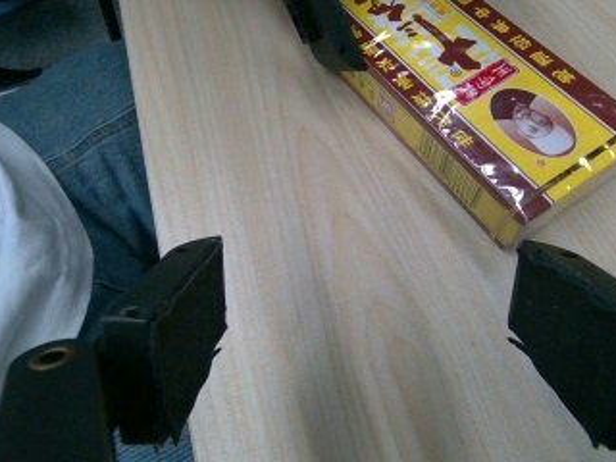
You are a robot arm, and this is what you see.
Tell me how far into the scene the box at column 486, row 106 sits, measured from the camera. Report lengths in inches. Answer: 5.7 inches
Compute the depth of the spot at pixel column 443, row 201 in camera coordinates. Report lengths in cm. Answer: 15.7 centimeters
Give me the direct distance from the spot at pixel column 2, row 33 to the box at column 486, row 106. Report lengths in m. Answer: 1.561 meters
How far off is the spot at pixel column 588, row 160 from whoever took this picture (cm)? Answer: 13.2 centimeters
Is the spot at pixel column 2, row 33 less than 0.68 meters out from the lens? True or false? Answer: false
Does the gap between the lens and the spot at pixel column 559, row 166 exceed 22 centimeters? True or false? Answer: false
